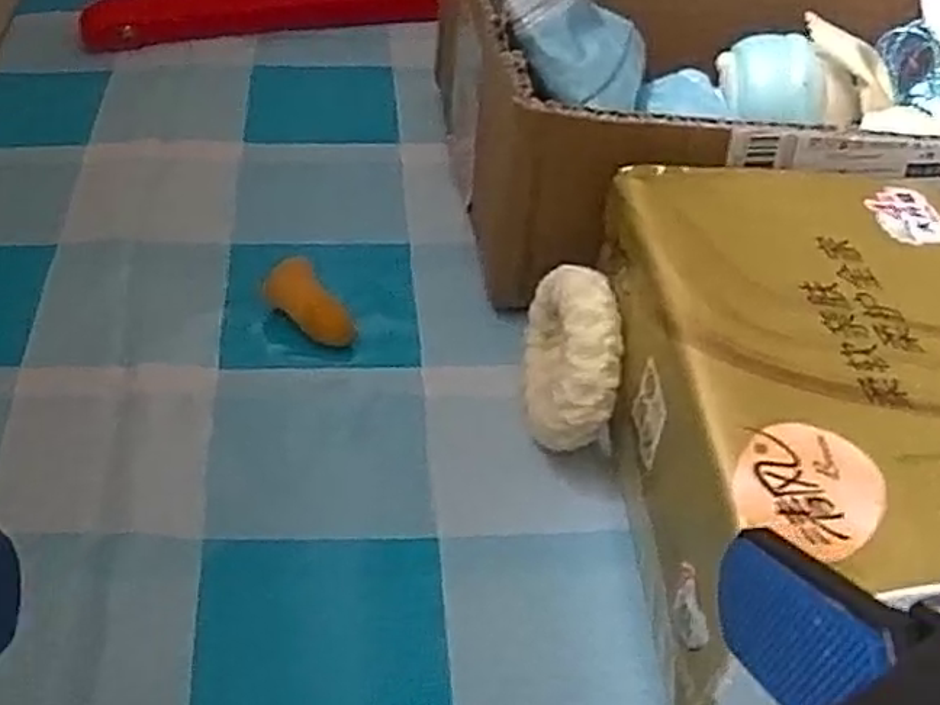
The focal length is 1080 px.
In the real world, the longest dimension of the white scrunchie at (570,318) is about 4.5 cm.
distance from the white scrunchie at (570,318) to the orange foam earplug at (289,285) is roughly 8.5 cm
